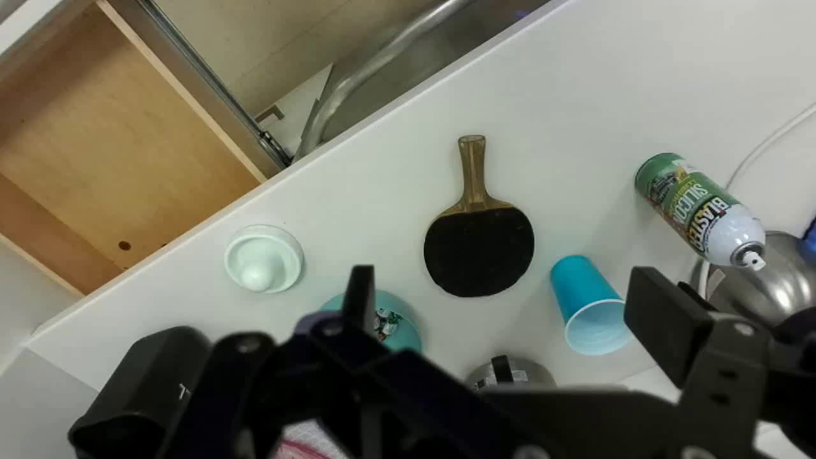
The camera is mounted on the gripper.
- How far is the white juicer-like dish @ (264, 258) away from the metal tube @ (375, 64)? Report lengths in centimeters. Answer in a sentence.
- From the white juicer-like dish @ (264, 258) to the metal tube @ (375, 64) it is 29.1 cm.
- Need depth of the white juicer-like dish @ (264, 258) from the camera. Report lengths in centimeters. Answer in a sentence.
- The white juicer-like dish @ (264, 258) appears at a camera distance of 61.2 cm.
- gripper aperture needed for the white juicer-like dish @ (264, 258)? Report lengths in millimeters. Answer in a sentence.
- The estimated width of the white juicer-like dish @ (264, 258) is 103 mm.
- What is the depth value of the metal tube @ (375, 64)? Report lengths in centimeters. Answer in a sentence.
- The camera sees the metal tube @ (375, 64) at a depth of 60.6 cm.
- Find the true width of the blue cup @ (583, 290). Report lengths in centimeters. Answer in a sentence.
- The blue cup @ (583, 290) is roughly 7.8 cm across.
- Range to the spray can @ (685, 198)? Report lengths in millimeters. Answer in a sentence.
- Looking through the camera, the spray can @ (685, 198) is about 528 mm away.
